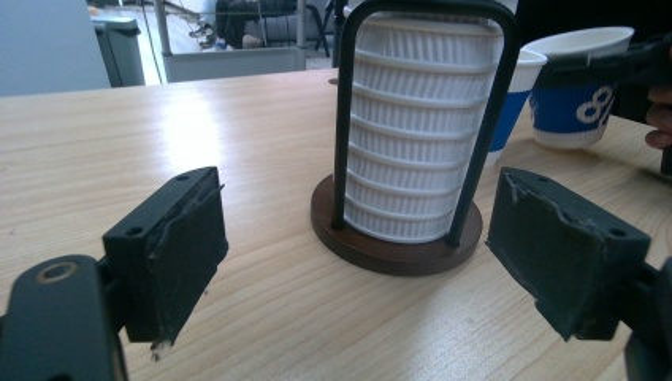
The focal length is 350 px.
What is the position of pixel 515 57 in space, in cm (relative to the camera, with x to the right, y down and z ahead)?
(7.2, -5.3, 13.6)

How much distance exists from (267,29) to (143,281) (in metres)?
2.788

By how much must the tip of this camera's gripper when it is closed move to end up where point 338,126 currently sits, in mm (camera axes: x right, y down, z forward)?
(-8, -38, 51)

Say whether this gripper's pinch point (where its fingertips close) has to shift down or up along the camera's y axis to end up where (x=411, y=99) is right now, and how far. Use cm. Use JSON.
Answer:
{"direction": "up", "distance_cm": 4.7}

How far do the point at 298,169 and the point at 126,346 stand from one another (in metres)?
0.170

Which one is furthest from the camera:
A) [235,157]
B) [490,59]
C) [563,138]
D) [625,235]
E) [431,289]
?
[563,138]

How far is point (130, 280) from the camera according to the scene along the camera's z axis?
0.222 feet

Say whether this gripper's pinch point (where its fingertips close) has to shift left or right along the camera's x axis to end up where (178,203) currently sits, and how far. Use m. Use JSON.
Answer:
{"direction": "left", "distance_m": 0.046}

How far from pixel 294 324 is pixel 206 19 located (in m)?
3.025

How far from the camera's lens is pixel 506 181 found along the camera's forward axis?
0.094m

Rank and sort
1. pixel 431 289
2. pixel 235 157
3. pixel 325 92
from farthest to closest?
pixel 325 92 → pixel 235 157 → pixel 431 289

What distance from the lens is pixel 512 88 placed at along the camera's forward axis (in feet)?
0.821

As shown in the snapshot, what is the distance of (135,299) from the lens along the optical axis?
69 millimetres

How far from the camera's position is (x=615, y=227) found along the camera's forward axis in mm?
68

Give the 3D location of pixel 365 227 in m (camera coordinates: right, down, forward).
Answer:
(0.016, 0.021, 0.191)

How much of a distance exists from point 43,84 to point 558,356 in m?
1.784

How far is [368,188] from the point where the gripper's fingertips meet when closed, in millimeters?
65

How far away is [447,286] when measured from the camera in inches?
7.01

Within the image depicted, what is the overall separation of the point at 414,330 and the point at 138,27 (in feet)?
8.014

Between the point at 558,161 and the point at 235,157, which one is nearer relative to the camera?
the point at 235,157

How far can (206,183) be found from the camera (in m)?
0.092

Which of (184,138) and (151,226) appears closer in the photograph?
(151,226)

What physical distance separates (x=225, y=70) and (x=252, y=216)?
5.502 ft

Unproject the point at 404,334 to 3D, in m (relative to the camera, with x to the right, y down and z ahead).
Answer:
(0.031, 0.064, 0.153)

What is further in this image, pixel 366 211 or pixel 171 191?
pixel 366 211

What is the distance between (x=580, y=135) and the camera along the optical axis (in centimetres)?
30.3

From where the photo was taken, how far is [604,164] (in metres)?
0.316
